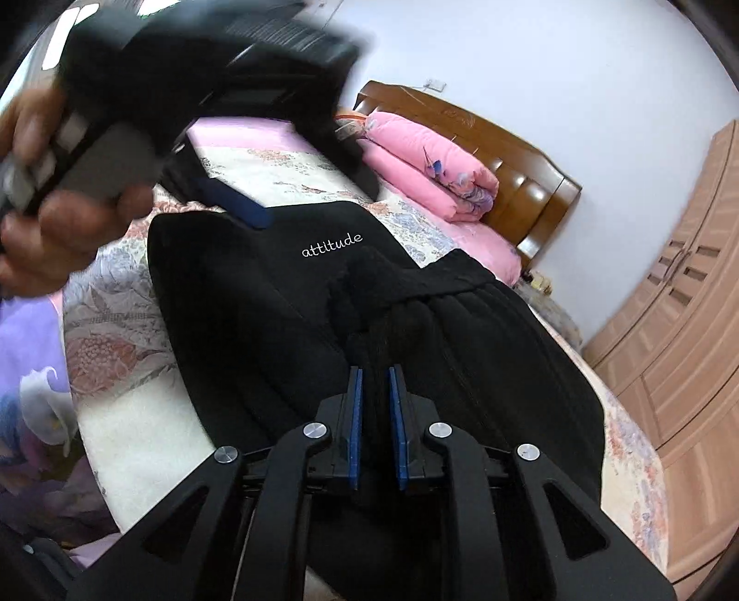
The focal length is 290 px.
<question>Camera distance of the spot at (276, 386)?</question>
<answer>Roughly 13 cm from the viewpoint.</answer>
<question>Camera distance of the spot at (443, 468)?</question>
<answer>Roughly 7 cm from the viewpoint.</answer>
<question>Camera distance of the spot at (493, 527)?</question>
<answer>Roughly 4 cm from the viewpoint.</answer>
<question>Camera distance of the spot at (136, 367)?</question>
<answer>Roughly 11 cm from the viewpoint.</answer>
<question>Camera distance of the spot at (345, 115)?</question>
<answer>Roughly 138 cm from the viewpoint.</answer>
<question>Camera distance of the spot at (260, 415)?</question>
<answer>Roughly 12 cm from the viewpoint.</answer>
